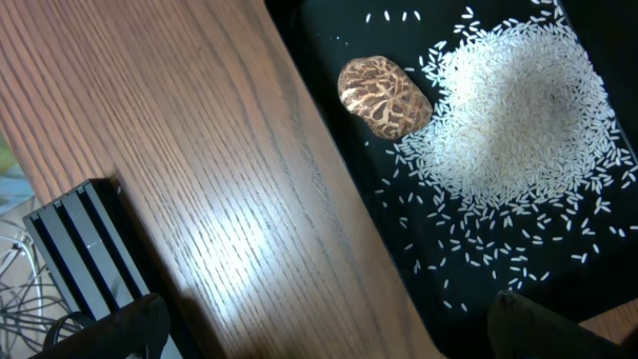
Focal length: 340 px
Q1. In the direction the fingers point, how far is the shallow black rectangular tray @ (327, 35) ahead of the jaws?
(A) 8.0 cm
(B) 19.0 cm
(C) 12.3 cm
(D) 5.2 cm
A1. (B)

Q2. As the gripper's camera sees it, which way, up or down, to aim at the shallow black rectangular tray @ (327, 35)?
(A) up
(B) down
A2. (A)

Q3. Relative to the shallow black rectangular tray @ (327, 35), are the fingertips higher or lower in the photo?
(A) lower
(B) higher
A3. (A)

